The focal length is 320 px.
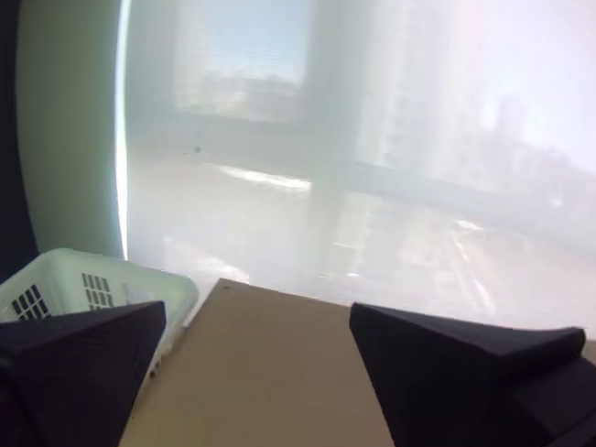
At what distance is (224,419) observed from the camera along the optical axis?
1.061 ft

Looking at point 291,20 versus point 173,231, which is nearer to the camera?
point 291,20

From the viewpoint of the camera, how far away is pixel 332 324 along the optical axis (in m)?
0.513

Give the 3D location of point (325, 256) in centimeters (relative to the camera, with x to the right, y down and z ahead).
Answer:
(6.9, 8.0, 78.1)

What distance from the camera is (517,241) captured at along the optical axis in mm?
682

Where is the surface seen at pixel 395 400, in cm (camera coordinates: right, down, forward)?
(3.0, 5.0, 7.8)

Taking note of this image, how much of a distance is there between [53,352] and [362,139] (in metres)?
0.676

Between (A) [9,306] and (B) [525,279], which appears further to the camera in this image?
(B) [525,279]

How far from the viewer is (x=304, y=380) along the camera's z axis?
15.76 inches

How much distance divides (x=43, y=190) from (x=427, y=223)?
1226 mm

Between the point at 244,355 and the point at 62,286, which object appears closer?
the point at 244,355

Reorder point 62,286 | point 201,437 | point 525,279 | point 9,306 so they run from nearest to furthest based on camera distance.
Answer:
point 201,437 → point 9,306 → point 62,286 → point 525,279

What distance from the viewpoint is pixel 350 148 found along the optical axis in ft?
2.200

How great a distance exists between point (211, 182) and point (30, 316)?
1.761ft

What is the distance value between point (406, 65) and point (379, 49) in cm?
6.5

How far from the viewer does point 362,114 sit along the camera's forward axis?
25.10 inches

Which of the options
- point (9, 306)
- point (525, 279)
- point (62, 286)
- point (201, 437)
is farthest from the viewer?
point (525, 279)

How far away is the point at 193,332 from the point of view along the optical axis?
44.6 cm

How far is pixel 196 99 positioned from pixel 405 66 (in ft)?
1.552

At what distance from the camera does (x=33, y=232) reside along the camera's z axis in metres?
0.956

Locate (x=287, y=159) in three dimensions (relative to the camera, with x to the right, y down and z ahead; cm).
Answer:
(-2.3, -14.3, 69.9)

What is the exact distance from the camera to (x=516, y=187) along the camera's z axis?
634mm

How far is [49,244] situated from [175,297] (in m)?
0.865
